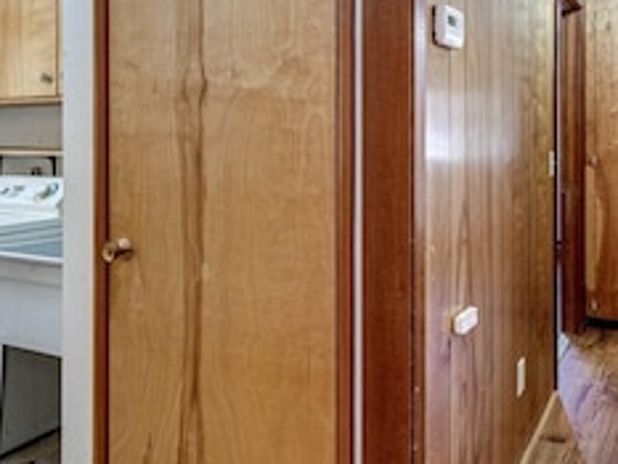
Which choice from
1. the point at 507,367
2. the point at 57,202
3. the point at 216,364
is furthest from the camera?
the point at 57,202

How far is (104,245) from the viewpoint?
6.25ft

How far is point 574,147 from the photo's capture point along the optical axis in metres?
3.98

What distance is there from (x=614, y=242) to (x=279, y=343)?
3.17 meters

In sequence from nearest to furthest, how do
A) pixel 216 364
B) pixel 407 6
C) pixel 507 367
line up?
pixel 407 6
pixel 216 364
pixel 507 367

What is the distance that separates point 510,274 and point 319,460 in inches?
38.8

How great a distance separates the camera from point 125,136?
1.84 meters

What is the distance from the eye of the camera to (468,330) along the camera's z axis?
1.75 m

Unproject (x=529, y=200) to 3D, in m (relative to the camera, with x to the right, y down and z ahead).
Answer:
(0.82, -0.13, 2.49)

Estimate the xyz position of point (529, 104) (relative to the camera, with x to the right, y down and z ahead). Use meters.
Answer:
(0.82, -0.48, 2.46)

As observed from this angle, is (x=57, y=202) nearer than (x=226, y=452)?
No

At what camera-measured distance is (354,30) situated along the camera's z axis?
57.1 inches

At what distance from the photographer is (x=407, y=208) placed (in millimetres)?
1401

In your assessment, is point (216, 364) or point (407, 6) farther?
point (216, 364)

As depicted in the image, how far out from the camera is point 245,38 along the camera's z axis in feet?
5.29

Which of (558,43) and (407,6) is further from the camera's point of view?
(558,43)

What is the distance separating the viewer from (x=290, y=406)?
162 cm

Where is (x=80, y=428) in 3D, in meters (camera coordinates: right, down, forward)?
(-0.64, 0.55, 2.03)

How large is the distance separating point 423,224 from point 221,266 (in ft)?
1.74

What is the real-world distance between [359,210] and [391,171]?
120 mm

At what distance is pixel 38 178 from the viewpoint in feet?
9.91

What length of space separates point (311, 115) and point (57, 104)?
74.3 inches

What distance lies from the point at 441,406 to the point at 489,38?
1.03m
